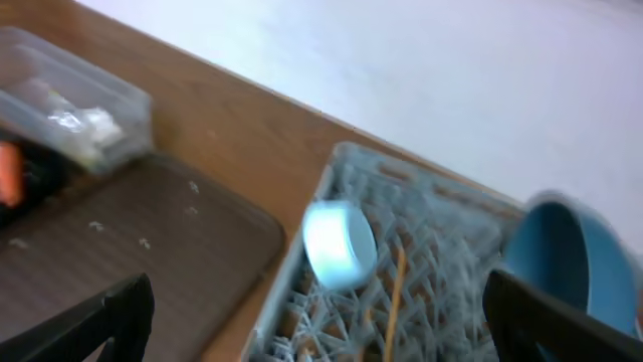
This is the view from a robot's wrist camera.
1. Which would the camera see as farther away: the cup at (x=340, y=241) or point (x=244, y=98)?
Point (x=244, y=98).
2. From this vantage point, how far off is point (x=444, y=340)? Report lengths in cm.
Approximately 42.8 centimetres.
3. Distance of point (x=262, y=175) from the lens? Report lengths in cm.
Approximately 58.7 centimetres.
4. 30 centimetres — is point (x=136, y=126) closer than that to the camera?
No.
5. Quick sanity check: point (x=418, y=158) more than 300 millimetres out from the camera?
Yes.
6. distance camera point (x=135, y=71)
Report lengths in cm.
Approximately 72.0 centimetres.
